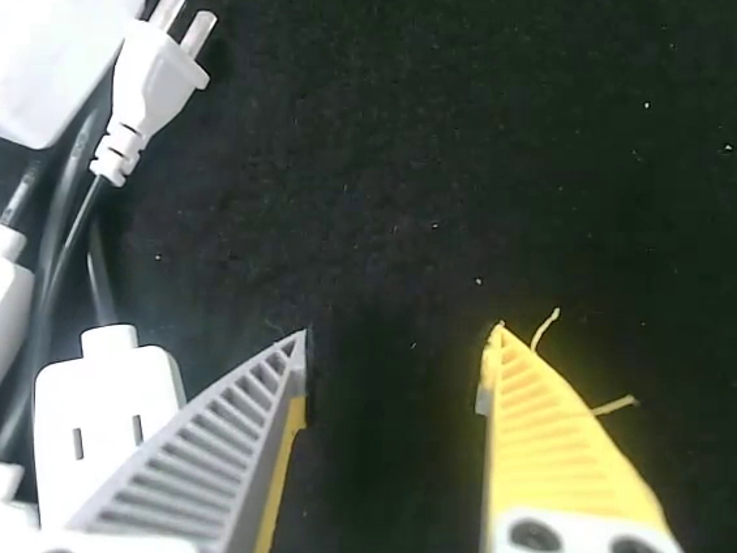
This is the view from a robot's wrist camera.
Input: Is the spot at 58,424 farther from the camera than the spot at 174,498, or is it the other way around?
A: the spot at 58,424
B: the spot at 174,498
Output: A: the spot at 58,424
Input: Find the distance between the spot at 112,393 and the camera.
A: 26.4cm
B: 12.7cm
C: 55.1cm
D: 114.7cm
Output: B: 12.7cm
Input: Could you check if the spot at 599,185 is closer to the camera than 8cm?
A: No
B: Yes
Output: A: No
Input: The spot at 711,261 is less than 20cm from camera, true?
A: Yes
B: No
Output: A: Yes
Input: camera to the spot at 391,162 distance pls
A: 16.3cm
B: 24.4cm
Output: A: 16.3cm
